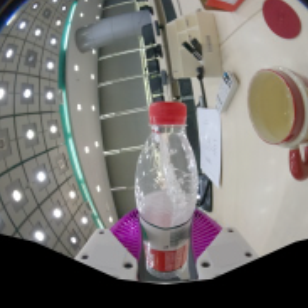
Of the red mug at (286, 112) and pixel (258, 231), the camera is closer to the red mug at (286, 112).
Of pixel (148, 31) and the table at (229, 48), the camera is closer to the table at (229, 48).
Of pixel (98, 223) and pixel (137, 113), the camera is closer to pixel (98, 223).
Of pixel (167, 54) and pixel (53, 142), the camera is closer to pixel (167, 54).
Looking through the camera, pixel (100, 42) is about 325 cm away.
